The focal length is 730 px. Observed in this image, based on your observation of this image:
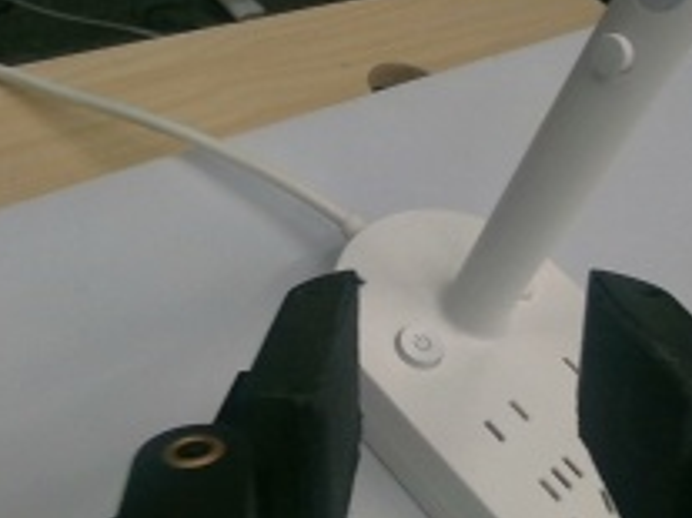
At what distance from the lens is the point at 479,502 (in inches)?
8.18

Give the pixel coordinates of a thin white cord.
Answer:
(155,121)

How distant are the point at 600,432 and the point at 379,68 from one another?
36.1 cm

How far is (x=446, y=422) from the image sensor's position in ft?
0.73

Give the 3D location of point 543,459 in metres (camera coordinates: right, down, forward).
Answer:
(0.062, 0.063, 0.221)

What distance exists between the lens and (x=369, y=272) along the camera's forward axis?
0.25 meters

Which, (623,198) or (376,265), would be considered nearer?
(376,265)

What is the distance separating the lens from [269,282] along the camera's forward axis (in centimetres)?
27.9

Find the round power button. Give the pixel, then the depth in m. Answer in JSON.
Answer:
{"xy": [419, 345], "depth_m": 0.236}

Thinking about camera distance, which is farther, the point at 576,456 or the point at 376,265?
the point at 376,265

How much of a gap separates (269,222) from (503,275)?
0.11 meters

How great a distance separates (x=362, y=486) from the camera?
233 mm

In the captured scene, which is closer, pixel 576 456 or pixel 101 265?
pixel 576 456

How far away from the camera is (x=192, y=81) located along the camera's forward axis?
1.238 ft

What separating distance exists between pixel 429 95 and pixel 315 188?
104 mm

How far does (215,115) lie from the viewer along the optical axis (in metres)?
0.37

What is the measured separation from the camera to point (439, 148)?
0.36 metres

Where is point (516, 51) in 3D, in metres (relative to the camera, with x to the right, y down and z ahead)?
(0.104, -0.125, 0.435)

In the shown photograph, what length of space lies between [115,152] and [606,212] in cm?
23.6
